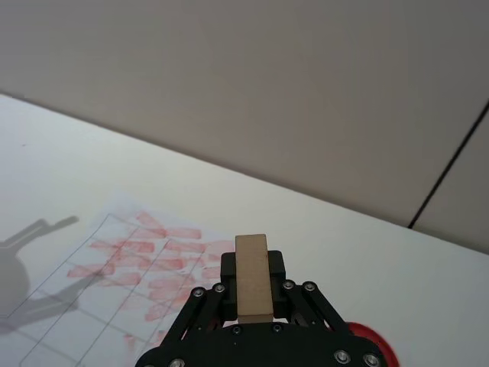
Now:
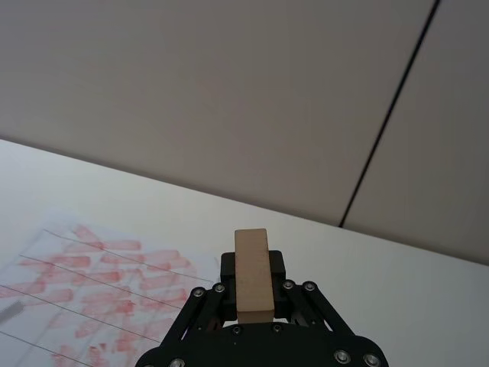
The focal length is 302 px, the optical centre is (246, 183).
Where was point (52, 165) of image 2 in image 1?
[113, 151]
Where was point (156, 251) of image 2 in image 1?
[216, 240]
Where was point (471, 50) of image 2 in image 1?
out of view
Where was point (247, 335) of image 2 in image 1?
on the gripper
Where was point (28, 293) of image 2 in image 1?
[100, 275]
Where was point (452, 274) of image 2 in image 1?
out of view
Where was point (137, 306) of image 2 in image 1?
hidden
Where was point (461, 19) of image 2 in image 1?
out of view
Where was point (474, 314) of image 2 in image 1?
out of view
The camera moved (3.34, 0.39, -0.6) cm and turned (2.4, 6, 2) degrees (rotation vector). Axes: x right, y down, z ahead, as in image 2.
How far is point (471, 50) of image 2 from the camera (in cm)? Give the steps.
Match in image 1: out of view, so can't triangulate
Estimated depth ≈ 27.8 cm
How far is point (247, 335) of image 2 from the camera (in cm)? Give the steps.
Match in image 1: it moves with the camera, so can't triangulate
Estimated depth ≈ 10.8 cm
